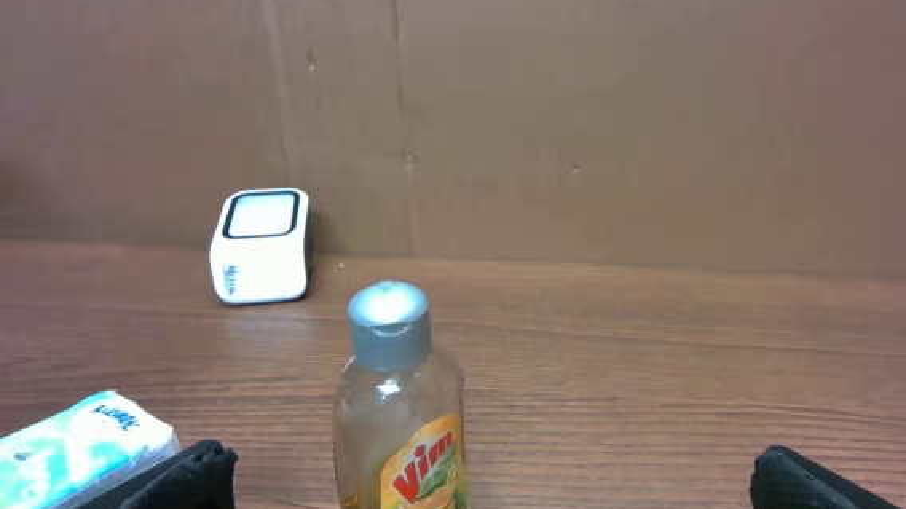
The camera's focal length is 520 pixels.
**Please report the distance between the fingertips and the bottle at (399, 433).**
Around 122 mm to the bottle at (399, 433).

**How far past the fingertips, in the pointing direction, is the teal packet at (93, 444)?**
About 82 mm along the axis.

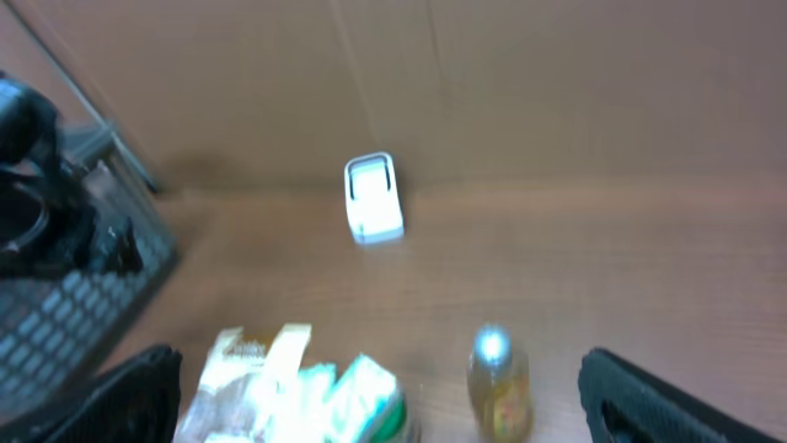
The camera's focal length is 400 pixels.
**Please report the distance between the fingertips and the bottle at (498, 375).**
Around 272 mm to the bottle at (498, 375).

